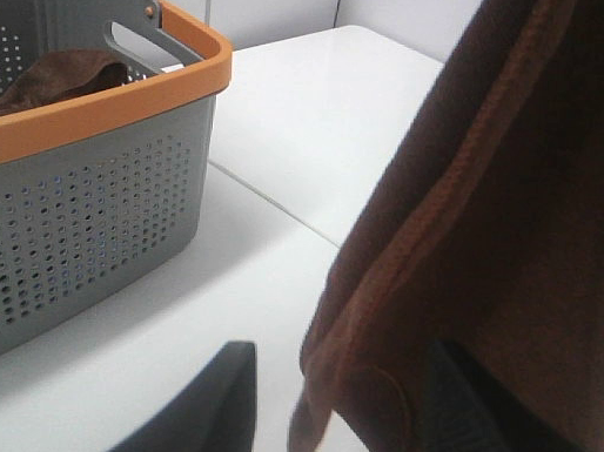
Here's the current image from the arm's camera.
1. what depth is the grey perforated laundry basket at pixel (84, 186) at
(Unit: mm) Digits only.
398
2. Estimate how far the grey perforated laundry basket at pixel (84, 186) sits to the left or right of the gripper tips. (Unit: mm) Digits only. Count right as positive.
-167
